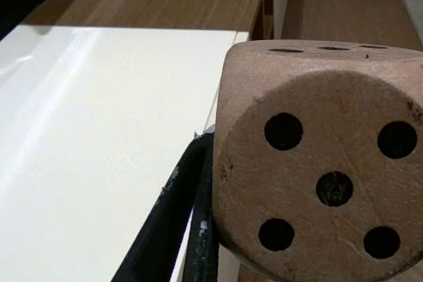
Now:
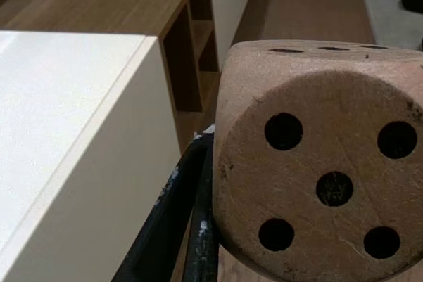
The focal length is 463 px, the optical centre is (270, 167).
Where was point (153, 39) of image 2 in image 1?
[245, 34]
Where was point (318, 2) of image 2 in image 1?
out of view
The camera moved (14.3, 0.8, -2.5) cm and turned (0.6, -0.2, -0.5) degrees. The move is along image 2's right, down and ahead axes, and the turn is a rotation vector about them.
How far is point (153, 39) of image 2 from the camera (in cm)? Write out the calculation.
Same point in image 1: (245, 34)
Lens distortion: small
Without the rotation = (245, 34) rotated by (-0.6, 0.2, 0.5) degrees = (248, 39)
Shift in x = 248 - 153 = 95 px
Pixels from centre = 248 - 270 = -22 px
Depth = (focal length * move right - pixels from centre * move ahead) / shift = (463 * 14.3 - (-22) * (-2.5)) / 95 = (6620.9 - 55) / 95 = 6565.9 / 95 = 69.1 cm
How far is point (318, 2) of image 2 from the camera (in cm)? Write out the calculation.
Same point in image 1: out of view, so can't triangulate
Depth by eye ≈ 178.5 cm
